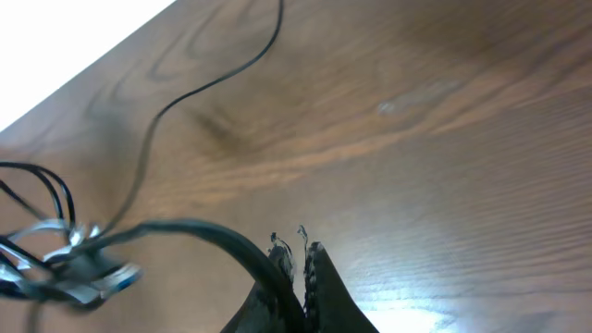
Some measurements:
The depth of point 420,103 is 319 mm.
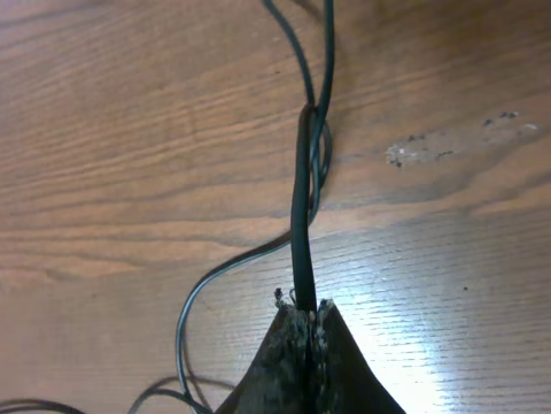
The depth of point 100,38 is 288 mm.
